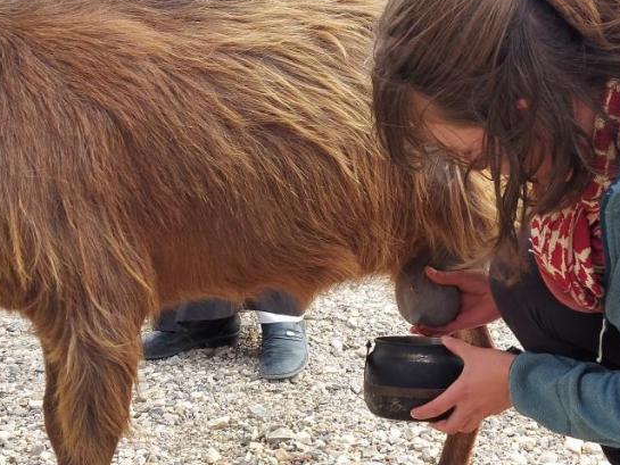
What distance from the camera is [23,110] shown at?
2.22 m

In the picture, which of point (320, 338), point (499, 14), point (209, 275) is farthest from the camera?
point (320, 338)

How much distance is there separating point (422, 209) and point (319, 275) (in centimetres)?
29

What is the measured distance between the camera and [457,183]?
2.47m

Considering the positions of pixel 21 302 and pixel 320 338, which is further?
pixel 320 338

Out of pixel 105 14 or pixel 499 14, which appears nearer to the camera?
pixel 499 14

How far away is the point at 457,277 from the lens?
255cm

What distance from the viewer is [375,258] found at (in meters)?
2.57

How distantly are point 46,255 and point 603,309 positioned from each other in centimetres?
109

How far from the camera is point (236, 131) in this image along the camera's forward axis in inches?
93.9

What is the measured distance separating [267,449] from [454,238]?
105cm

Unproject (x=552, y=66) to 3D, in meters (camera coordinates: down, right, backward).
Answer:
(-0.23, 0.34, -1.48)

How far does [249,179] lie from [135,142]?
252 mm

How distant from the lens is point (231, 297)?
2.57 metres

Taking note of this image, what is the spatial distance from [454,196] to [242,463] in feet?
3.71

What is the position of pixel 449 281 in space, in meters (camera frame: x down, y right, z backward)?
(0.12, 0.34, -2.56)

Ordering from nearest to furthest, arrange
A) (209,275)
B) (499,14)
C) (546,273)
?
(499,14) < (546,273) < (209,275)

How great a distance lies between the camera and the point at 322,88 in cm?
249

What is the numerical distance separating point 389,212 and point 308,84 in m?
0.35

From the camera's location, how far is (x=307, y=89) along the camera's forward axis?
2.47m

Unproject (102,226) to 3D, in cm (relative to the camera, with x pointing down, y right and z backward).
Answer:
(-1, -41, -223)

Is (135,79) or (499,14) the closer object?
(499,14)

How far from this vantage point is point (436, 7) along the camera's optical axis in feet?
4.96
